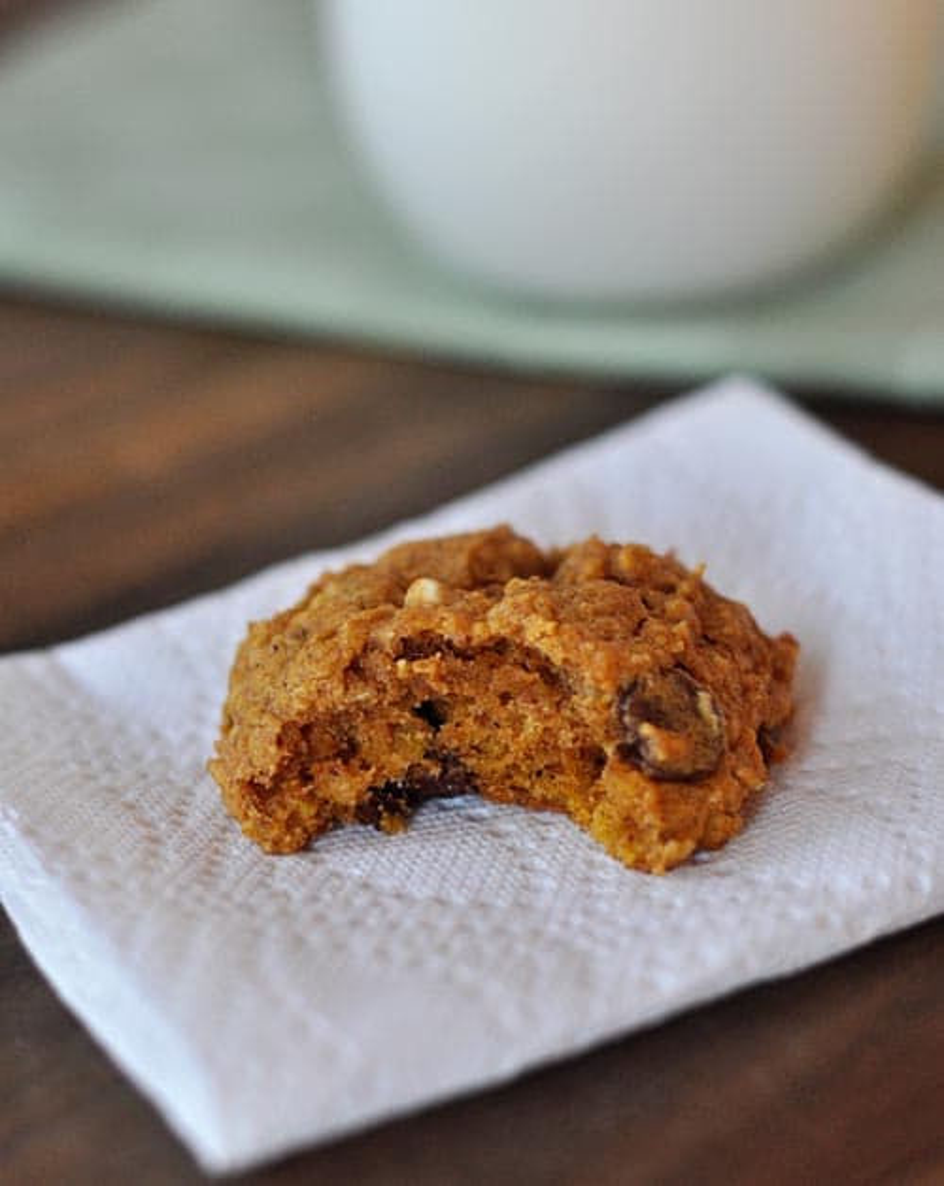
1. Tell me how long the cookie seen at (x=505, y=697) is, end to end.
0.063 m.
